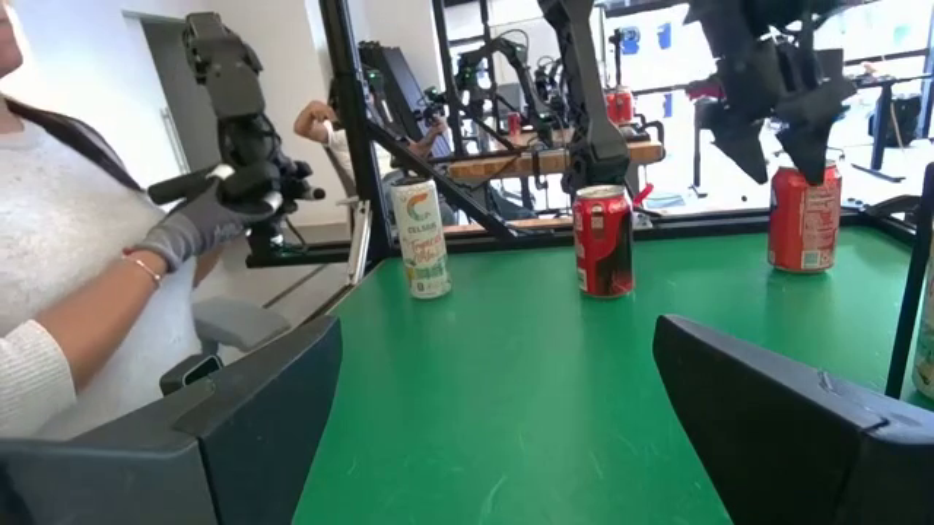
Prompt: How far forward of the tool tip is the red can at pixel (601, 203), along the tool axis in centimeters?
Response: ~41.4 centimetres

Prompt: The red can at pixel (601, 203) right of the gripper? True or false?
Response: true

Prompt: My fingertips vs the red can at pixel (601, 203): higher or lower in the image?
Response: lower

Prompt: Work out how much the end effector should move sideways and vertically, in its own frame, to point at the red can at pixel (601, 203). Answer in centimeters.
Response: 13.8 centimetres to the right, then 6.5 centimetres down

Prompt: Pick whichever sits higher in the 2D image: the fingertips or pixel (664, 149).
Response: pixel (664, 149)

